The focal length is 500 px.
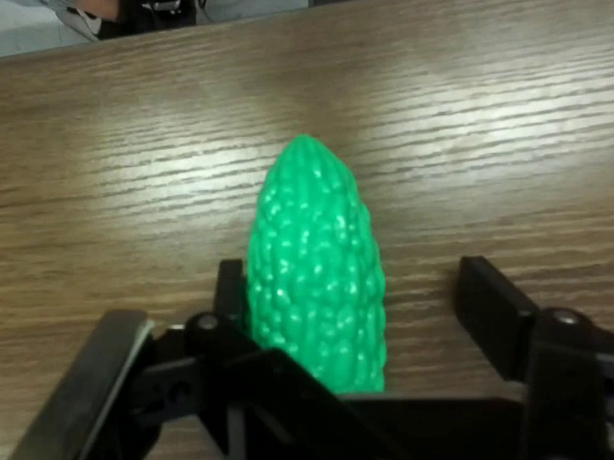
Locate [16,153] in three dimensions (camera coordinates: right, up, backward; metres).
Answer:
(-0.110, 0.029, -0.183)

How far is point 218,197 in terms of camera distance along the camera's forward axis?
17.9 cm

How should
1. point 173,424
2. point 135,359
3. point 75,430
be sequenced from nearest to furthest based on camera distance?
point 75,430 → point 135,359 → point 173,424

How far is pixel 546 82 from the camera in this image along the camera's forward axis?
0.181 metres

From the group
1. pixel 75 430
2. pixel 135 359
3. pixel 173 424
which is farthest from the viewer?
pixel 173 424

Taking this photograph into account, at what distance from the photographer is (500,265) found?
17.4 cm

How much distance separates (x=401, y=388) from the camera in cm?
16.9

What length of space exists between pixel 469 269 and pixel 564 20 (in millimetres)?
96

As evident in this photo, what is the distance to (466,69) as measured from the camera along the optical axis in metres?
0.183

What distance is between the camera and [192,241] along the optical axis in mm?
177

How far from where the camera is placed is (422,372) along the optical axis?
0.558 ft

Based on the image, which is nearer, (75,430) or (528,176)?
(75,430)

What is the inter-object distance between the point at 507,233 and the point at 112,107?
14.9 cm

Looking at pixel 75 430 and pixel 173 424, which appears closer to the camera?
pixel 75 430

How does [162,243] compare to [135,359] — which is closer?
[135,359]

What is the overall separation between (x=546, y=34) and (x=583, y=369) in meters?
0.131

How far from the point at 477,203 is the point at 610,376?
87 mm

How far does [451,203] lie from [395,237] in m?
0.023

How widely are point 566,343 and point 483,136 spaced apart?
0.087m

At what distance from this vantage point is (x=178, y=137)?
0.597ft

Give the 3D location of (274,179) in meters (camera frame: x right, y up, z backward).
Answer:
(-0.010, 0.016, -0.158)

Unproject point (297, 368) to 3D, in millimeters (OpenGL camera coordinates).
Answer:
(-2, -26, -95)

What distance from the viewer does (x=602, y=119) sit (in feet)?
0.589
